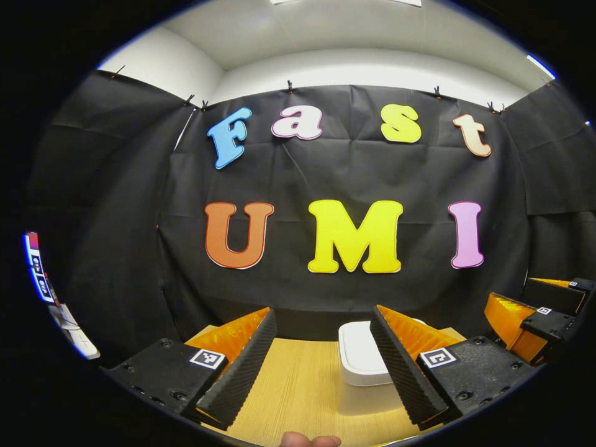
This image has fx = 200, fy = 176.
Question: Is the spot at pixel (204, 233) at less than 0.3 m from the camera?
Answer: no

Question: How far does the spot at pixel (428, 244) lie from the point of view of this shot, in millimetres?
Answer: Approximately 551 mm.

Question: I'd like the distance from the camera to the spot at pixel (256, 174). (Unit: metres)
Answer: The depth is 0.725 m.

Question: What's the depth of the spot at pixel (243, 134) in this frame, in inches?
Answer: I'd say 30.3 in.

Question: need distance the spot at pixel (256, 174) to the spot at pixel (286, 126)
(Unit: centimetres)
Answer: 27.3 cm or so.

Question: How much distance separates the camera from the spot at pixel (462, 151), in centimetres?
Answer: Depth: 55.5 cm.

